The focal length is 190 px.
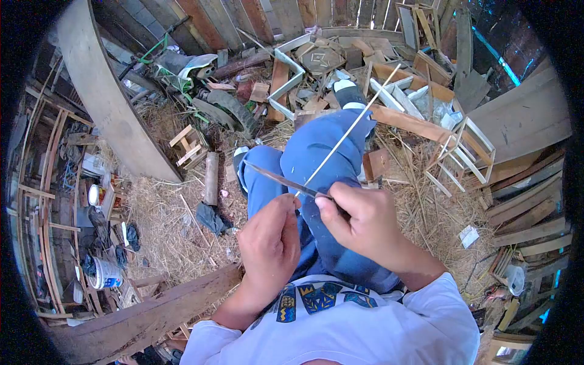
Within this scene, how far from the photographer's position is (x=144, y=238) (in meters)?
1.050

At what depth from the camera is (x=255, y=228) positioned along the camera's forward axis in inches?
7.78

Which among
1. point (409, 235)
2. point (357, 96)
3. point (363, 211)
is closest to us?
point (363, 211)

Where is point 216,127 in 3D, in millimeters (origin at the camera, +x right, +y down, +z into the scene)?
(-521, -392, 1160)

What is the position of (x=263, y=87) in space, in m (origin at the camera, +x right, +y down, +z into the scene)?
(-0.188, -0.631, 1.076)

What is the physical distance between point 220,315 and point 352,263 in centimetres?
28.2

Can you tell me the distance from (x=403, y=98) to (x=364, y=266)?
2.955 feet

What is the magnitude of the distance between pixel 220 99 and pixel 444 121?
4.231ft

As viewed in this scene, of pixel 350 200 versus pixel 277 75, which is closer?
pixel 350 200

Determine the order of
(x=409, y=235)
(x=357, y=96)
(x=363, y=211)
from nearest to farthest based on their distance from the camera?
(x=363, y=211)
(x=357, y=96)
(x=409, y=235)

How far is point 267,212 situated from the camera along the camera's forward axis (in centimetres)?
19.8

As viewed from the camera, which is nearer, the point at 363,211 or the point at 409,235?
the point at 363,211

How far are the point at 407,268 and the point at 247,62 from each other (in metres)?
1.437

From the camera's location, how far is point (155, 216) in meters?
1.048

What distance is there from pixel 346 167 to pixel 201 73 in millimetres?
766

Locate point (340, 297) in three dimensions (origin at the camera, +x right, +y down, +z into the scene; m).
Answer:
(0.080, 0.189, 0.267)

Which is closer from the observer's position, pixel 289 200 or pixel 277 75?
pixel 289 200

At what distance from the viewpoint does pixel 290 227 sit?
214 mm

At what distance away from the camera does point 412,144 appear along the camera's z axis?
0.830m

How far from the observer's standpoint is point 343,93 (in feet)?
2.221

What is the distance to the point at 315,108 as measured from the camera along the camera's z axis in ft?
3.225

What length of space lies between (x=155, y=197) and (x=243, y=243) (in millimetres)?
1224

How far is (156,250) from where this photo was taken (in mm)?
999
